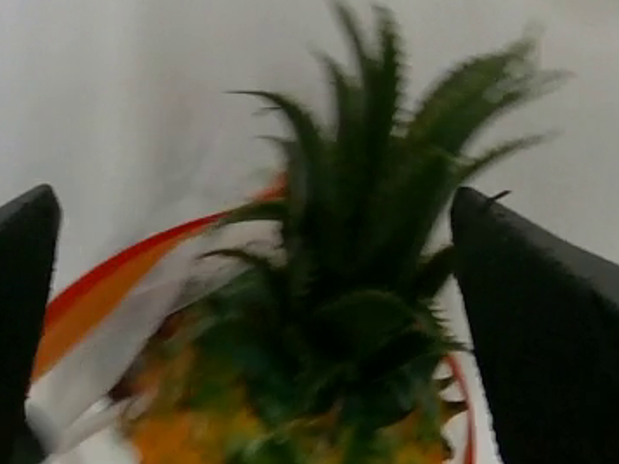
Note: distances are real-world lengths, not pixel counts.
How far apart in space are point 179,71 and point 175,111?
28 mm

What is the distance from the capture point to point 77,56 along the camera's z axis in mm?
467

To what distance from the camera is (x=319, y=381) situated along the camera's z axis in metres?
0.21

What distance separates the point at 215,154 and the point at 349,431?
0.865ft

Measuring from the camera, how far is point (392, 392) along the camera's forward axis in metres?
0.22

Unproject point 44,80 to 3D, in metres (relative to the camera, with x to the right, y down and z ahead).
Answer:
(-0.196, -0.112, 0.472)

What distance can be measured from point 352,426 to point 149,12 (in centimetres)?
35.3

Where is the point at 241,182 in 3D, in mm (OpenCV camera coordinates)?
(-45, -34, 434)

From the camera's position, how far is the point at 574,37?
0.39 metres

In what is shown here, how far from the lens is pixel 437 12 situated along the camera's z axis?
1.357 ft

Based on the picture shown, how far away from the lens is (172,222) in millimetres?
443

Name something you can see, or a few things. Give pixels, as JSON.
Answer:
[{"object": "green crown", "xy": [359, 201]}]

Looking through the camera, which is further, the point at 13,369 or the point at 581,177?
the point at 581,177

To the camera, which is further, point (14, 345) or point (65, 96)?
point (65, 96)

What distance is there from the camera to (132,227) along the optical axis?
17.69 inches

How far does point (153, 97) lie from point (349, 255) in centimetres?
27.8

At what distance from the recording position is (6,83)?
1.574ft

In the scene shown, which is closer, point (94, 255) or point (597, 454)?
point (597, 454)
